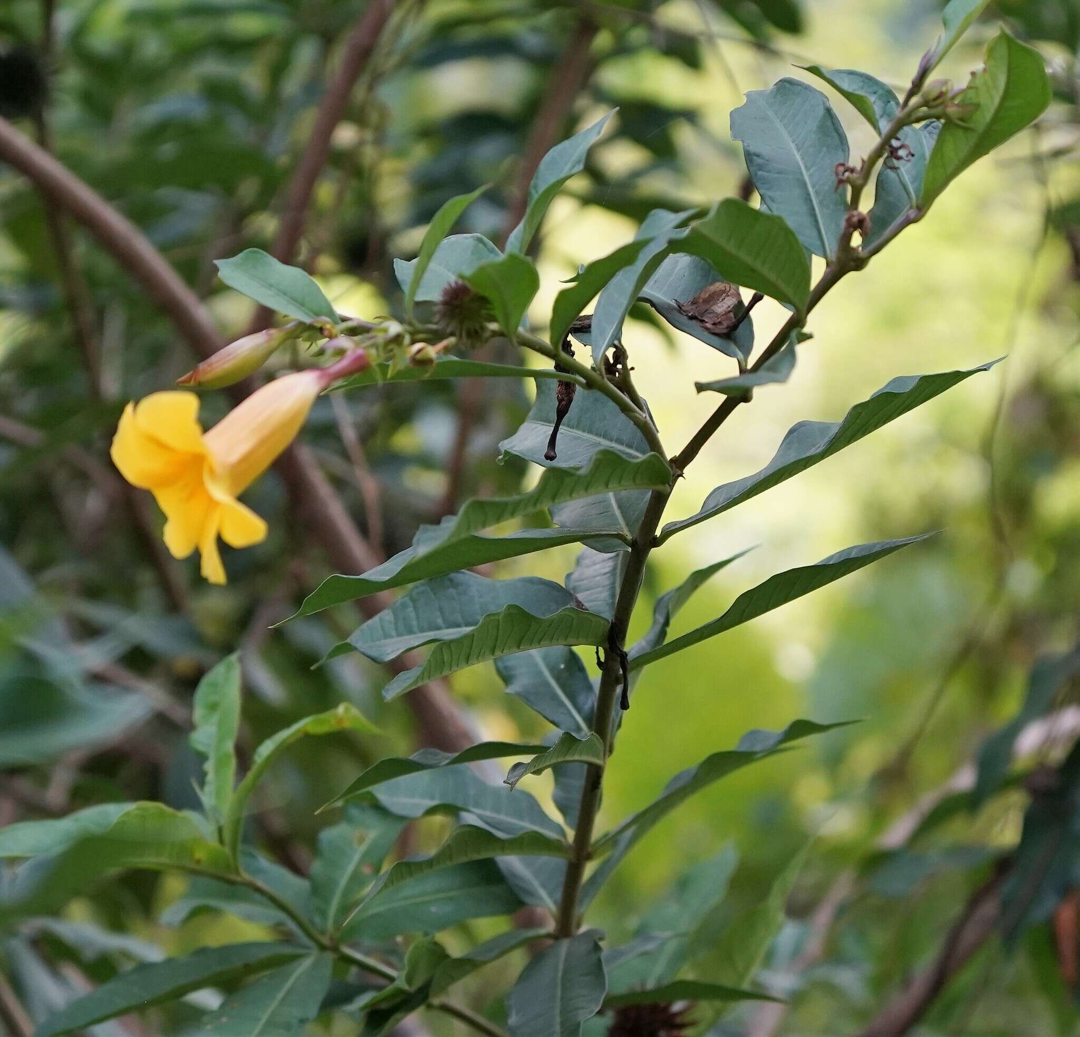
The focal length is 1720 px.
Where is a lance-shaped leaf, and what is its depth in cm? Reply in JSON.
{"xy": [826, 441], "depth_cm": 46.0}
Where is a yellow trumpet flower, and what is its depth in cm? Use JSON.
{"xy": [211, 461], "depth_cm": 46.4}
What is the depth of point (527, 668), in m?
0.573
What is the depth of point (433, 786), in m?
0.602
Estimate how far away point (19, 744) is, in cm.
39.6
